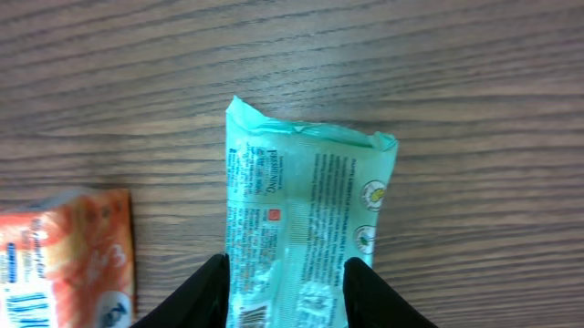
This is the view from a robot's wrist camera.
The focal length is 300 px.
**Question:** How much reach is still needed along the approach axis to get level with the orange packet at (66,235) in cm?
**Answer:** 1.8

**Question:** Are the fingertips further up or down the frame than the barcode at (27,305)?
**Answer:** up

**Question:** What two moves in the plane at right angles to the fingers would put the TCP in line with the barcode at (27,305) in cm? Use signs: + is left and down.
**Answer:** (9.6, 2.2)

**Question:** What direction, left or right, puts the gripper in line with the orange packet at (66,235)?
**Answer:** left

